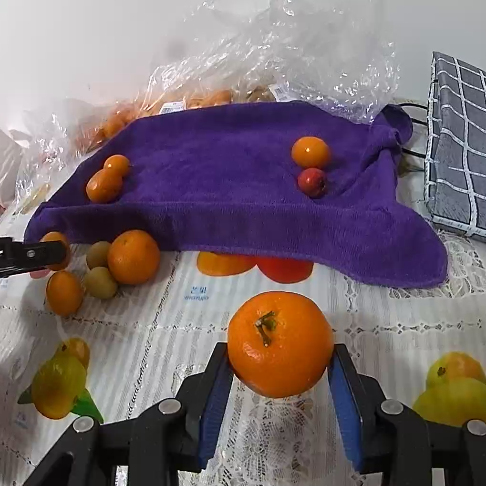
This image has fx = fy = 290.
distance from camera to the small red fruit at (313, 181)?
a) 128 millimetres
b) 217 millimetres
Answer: b
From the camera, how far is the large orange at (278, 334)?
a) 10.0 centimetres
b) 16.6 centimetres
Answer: a
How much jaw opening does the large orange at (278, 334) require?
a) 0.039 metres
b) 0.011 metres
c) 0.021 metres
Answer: a
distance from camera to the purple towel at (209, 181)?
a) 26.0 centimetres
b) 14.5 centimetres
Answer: a
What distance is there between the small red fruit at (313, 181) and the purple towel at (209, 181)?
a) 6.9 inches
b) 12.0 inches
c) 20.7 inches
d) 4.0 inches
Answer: d
